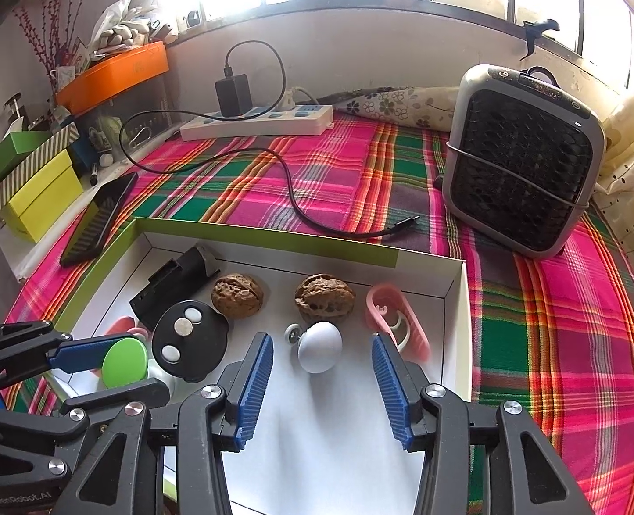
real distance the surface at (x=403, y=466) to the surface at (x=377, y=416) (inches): 1.1
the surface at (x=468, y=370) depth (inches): 3.5
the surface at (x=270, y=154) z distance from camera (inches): 12.0
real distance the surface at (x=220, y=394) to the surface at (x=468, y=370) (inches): 3.7
